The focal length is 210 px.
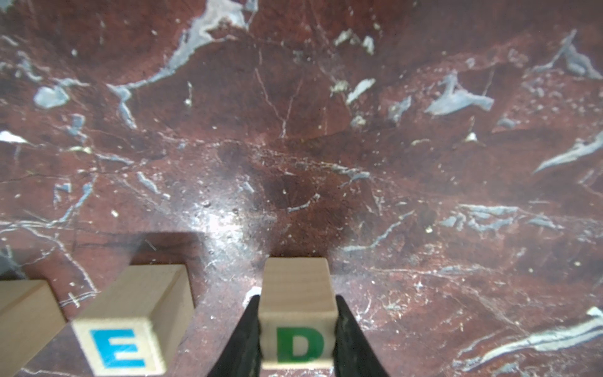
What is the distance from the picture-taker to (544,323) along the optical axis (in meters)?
0.122

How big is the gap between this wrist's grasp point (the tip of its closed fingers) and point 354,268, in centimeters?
3.3

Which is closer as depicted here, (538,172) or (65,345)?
(538,172)

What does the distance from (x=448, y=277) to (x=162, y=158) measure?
0.149 meters

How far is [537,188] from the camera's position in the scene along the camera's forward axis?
9.6 cm

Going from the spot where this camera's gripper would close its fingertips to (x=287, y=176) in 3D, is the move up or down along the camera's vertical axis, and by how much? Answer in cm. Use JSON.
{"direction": "up", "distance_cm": 5.4}

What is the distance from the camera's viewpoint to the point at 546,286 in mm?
114

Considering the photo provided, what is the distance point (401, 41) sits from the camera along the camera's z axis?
7.7 cm

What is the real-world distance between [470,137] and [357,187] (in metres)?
0.050

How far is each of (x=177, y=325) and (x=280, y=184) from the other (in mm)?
76

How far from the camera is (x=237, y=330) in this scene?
74 millimetres

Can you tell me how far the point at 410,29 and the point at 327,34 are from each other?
30mm

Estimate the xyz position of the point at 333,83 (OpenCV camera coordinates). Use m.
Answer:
(0.014, -0.036, 0.081)

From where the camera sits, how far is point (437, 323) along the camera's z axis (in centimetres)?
12.1

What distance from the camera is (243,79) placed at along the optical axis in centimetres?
8.0

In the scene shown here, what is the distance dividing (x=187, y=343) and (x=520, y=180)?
189mm

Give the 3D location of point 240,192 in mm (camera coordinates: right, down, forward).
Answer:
(-25, 3, 94)

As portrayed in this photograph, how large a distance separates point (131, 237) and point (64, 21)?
0.082 meters

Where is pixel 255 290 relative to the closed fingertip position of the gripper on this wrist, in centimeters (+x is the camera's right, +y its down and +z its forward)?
(-2.2, 0.1, 1.7)

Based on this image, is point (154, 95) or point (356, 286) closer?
point (154, 95)

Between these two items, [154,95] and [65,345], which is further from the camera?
[65,345]

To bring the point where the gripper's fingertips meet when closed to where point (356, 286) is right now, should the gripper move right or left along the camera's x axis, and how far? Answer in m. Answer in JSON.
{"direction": "right", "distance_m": 0.031}

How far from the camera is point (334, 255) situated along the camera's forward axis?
10.5 cm

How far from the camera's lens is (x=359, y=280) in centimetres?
11.1

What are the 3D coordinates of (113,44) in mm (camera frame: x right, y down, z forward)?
(-66, -47, 76)
